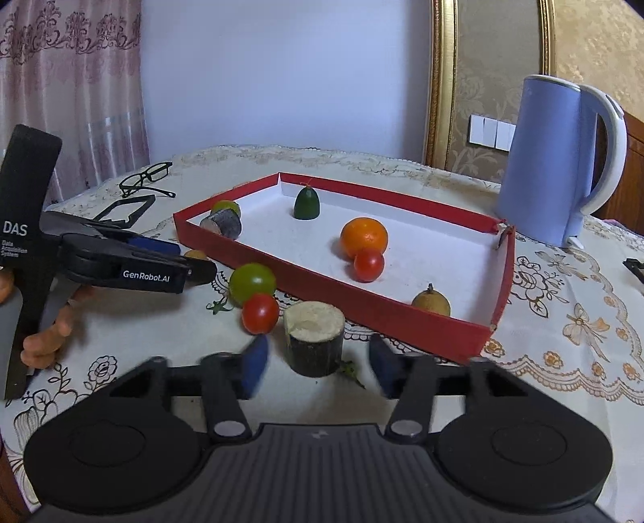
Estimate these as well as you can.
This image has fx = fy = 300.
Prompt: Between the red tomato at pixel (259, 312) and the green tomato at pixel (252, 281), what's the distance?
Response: 3.0 centimetres

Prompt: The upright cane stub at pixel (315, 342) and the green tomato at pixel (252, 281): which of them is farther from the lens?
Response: The green tomato

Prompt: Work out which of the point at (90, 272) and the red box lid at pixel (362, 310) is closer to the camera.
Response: The point at (90, 272)

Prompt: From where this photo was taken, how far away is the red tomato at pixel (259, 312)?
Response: 19.0 centimetres

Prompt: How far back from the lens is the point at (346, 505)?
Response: 3.7 centimetres

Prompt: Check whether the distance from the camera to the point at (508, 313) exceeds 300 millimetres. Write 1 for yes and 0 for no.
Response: 0

